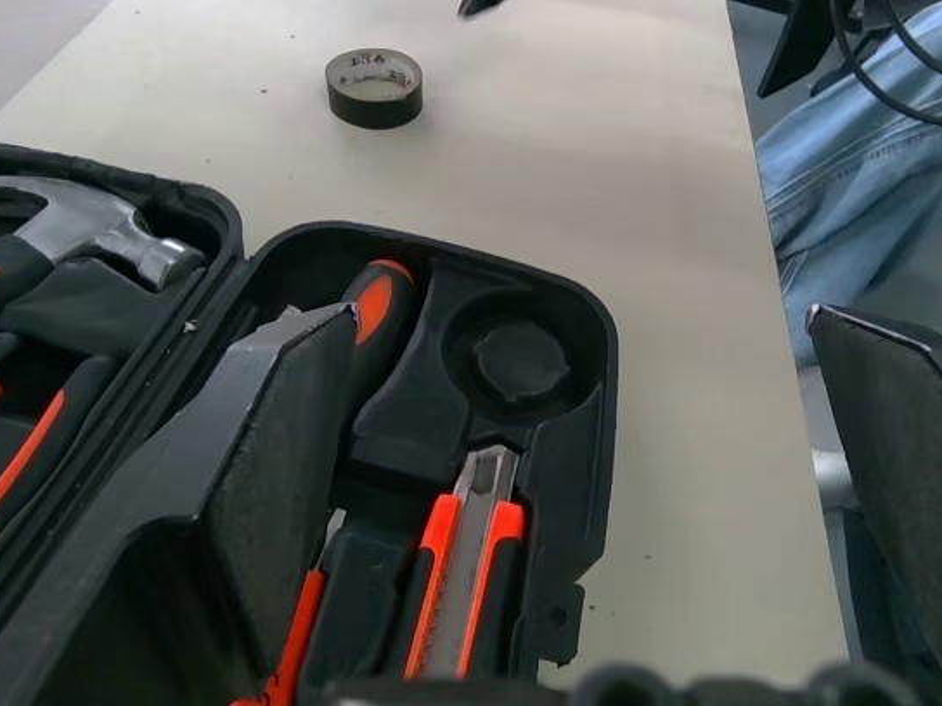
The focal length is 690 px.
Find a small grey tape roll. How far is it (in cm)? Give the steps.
Pixel: (376, 83)
Edges: (328, 89), (421, 89)
Span in the image = 421 - 328 = 93 px
Physical span ≈ 4.8 cm
Distance = focal length · physical span / span in the image = 690 · 4.8 / 93 = 35.6 cm
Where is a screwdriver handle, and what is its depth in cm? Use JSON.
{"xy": [380, 295], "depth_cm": 24.4}
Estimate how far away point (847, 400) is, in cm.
9.3
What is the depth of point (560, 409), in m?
0.24
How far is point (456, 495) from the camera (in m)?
0.21
